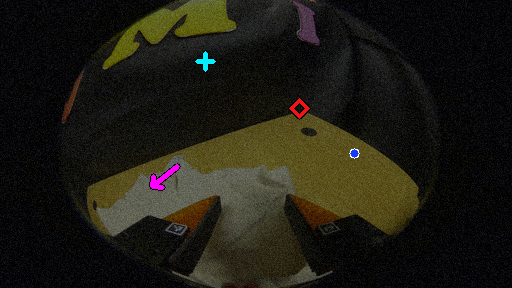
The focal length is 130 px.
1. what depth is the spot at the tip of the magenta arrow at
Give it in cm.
19.7 cm
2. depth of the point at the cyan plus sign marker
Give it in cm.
20.5 cm
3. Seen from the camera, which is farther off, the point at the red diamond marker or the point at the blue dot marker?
the point at the red diamond marker
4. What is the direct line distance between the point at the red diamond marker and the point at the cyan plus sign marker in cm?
36.8 cm
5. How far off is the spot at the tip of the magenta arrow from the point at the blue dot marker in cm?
52.7 cm
